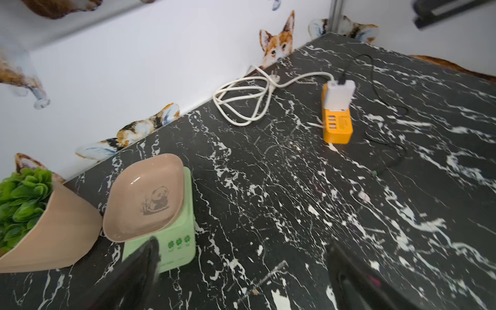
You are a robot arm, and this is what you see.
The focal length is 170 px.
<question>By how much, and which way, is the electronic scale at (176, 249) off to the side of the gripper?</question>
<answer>Left: 4.4 inches.</answer>
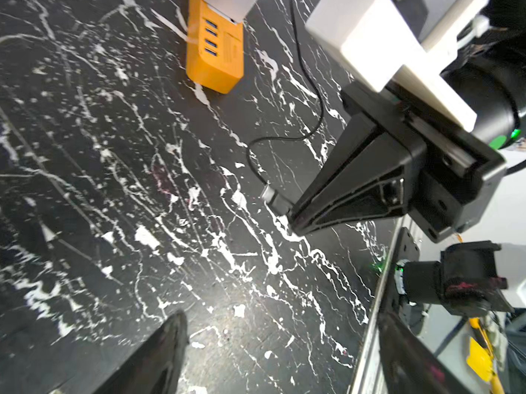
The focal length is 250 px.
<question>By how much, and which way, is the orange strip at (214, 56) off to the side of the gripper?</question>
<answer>Left: 2.6 inches.</answer>
